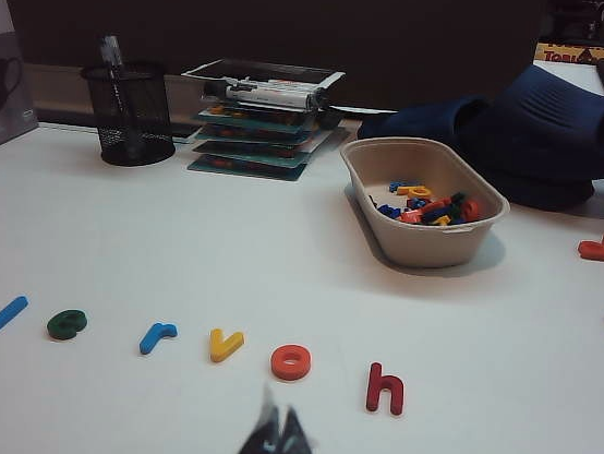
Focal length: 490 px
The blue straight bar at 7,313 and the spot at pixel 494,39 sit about 59 cm from each other.
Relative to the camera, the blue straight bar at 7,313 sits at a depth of 35 cm.
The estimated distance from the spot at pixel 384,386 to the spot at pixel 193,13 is 59 cm.
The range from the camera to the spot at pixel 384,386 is 29 cm.
